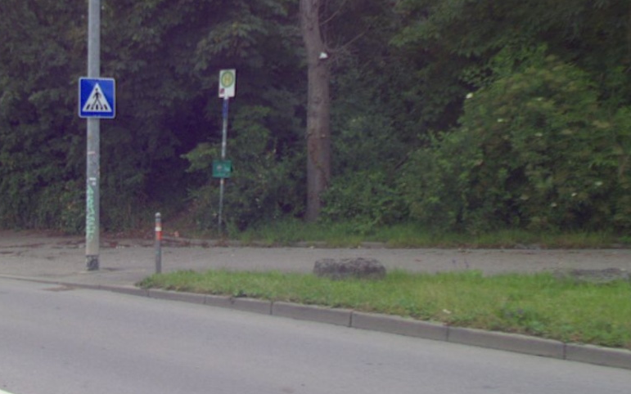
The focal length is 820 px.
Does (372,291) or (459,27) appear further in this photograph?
(459,27)

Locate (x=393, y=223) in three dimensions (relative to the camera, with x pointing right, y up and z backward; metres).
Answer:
(1.41, -0.49, -16.47)

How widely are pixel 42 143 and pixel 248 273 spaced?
9.45 metres

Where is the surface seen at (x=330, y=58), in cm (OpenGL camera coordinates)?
(25, 271, -1690)

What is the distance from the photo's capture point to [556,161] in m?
15.3

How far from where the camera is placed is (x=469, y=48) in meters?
17.7

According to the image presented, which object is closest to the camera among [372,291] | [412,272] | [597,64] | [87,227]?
[372,291]

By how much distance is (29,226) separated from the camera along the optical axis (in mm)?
20192

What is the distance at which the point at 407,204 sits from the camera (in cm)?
1600

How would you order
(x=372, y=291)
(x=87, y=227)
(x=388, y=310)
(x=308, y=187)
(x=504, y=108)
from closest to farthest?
(x=388, y=310)
(x=372, y=291)
(x=504, y=108)
(x=308, y=187)
(x=87, y=227)

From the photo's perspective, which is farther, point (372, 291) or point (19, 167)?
point (19, 167)

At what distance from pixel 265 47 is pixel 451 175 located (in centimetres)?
546

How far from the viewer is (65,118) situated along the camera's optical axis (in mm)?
19210

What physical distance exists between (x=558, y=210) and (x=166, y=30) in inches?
323

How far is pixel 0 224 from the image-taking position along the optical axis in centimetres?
2007

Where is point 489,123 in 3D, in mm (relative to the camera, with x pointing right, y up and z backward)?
(2992, 1297, -15720)

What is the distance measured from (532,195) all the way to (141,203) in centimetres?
880

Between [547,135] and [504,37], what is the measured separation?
337 cm

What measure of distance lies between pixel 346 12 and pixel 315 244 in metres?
7.60

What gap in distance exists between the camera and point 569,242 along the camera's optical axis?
1515 centimetres

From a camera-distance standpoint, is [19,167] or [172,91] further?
[19,167]

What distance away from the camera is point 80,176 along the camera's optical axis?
19.8m

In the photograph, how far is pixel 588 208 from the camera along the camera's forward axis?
16.0m
